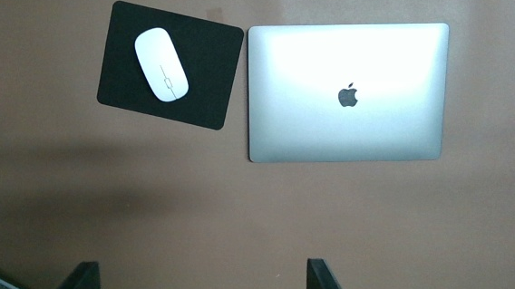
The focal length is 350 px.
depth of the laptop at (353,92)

54.0 cm, roughly.

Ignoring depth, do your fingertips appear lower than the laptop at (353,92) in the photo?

Yes.

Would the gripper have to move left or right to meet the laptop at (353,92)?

Right, I think.

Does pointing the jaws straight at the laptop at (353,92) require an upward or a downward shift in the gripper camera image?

It has to go up to point at the laptop at (353,92).

